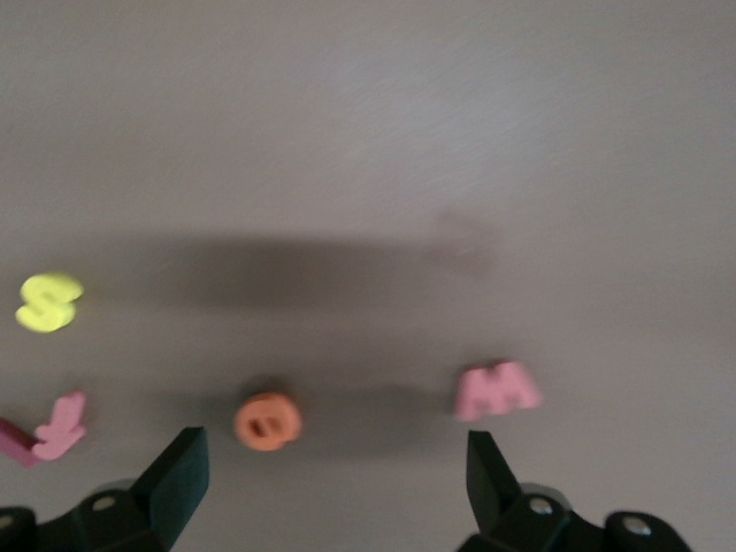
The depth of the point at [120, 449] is 8 inches.
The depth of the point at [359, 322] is 8 inches.
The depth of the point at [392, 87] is 7 inches.
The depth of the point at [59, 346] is 8 inches.
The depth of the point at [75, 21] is 7 inches.
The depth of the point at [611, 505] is 9 inches.
